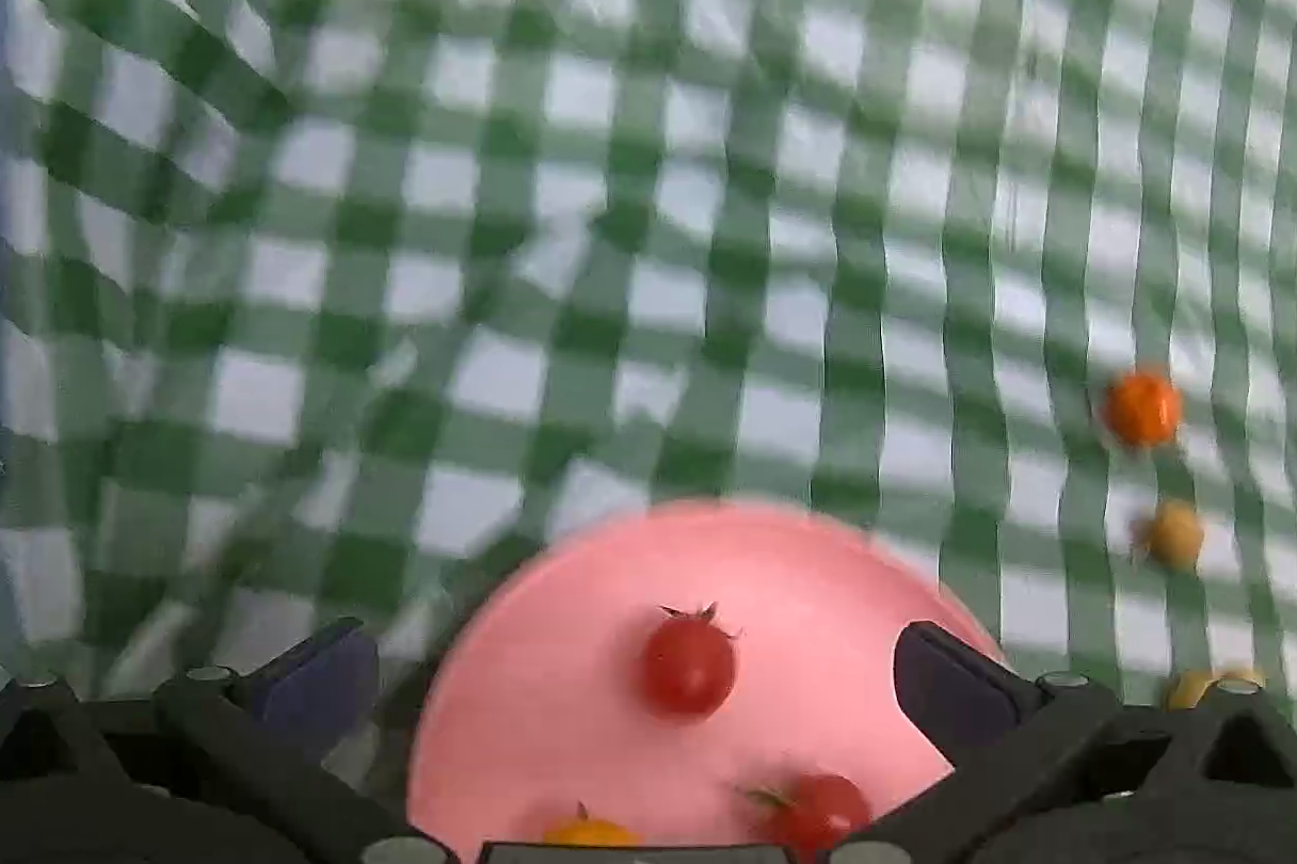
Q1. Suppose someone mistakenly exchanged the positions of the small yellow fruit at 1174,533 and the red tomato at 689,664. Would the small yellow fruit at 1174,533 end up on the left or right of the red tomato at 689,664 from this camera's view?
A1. left

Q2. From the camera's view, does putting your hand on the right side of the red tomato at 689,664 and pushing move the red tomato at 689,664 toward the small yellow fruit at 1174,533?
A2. no

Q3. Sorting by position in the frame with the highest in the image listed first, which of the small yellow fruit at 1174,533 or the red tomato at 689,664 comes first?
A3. the small yellow fruit

